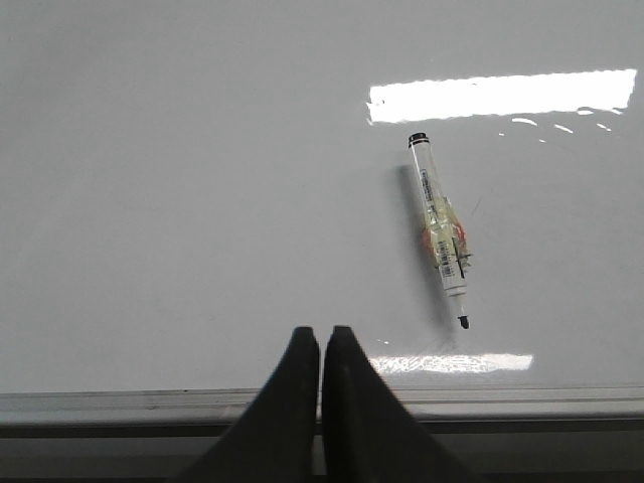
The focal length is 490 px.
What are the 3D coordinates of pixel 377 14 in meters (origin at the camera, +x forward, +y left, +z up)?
(0.426, -0.047, 0.176)

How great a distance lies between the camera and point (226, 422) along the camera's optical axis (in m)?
0.311

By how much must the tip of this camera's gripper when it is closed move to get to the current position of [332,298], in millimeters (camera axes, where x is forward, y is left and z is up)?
(222, -7, -20)

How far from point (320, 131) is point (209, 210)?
0.105 m

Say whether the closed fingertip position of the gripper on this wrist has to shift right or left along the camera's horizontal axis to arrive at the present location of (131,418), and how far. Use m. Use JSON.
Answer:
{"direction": "left", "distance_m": 0.118}

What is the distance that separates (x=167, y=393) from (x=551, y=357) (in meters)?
0.249

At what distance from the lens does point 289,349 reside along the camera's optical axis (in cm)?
9.7

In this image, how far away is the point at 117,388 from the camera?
0.316 meters

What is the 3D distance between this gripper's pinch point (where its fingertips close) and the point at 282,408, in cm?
3.8

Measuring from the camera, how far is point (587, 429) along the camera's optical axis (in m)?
0.324

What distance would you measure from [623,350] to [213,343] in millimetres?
268

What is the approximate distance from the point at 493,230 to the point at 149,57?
0.306 m

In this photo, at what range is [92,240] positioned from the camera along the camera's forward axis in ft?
1.156

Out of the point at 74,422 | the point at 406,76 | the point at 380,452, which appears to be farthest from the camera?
the point at 406,76

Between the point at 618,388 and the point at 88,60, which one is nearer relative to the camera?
the point at 618,388

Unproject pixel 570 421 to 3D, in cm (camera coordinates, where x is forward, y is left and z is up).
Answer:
(31.8, -15.7, -12.7)

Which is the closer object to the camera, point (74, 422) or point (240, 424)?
point (240, 424)

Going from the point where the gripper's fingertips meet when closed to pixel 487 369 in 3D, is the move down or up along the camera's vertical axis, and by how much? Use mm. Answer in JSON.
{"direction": "down", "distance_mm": 63}

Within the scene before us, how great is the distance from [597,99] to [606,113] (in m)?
0.014

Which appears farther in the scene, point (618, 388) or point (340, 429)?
point (618, 388)

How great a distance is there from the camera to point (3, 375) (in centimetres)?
32.0

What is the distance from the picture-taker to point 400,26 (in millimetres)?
420

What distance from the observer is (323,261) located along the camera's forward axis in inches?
13.69

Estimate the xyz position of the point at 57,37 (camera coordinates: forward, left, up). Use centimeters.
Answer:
(42.1, 22.2, 15.4)

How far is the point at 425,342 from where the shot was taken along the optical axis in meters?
0.329

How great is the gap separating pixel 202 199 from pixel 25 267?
12.7 cm

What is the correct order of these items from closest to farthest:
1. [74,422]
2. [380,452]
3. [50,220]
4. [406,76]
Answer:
[380,452], [74,422], [50,220], [406,76]
